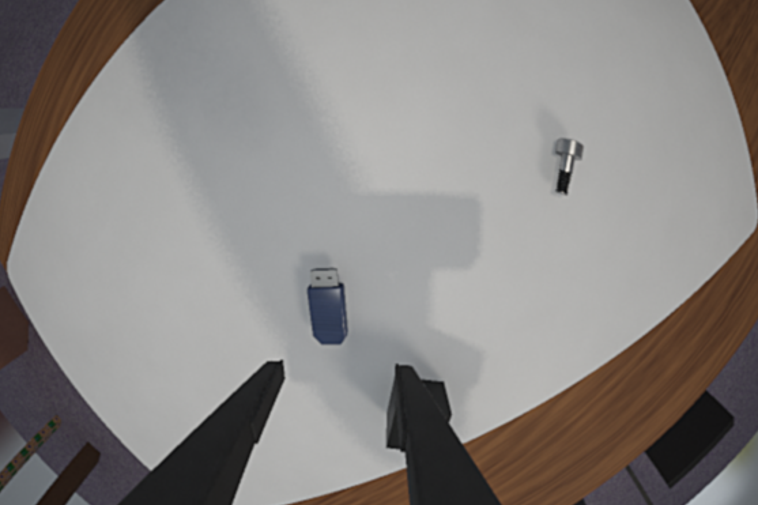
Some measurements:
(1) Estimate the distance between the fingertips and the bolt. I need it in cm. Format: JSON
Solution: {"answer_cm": 14.8}
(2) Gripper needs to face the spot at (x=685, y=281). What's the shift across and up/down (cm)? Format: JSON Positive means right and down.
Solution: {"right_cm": 24.3, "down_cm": -1.7}
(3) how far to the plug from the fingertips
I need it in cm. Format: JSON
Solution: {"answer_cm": 6.9}
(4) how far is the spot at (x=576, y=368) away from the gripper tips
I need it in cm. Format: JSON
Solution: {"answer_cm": 17.4}
